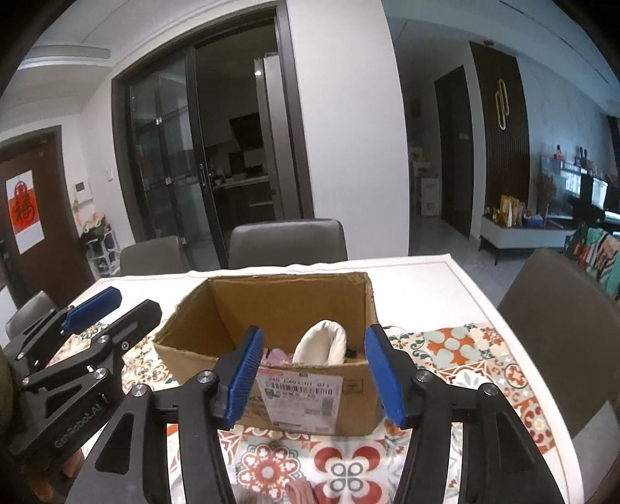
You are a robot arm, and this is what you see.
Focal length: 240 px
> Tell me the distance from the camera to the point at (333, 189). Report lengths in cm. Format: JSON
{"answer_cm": 135}
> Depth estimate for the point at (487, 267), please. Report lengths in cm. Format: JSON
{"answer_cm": 181}
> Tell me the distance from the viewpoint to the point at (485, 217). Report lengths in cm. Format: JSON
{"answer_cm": 190}
